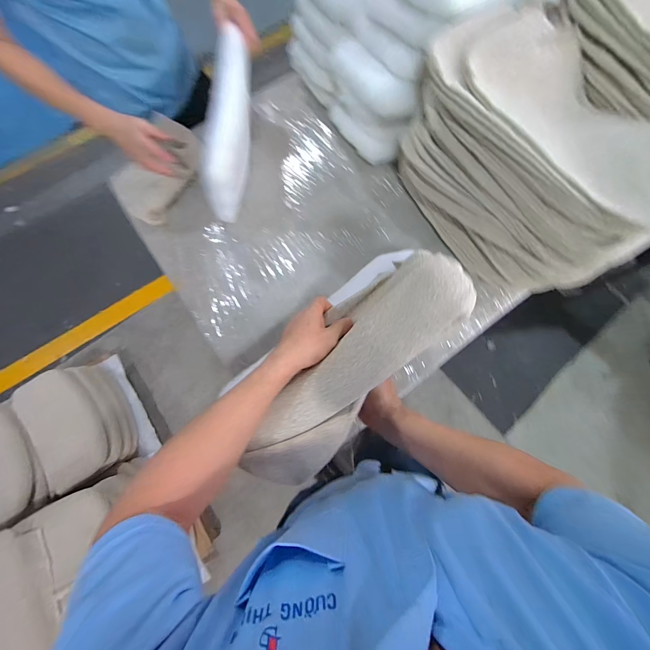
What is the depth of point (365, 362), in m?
0.399
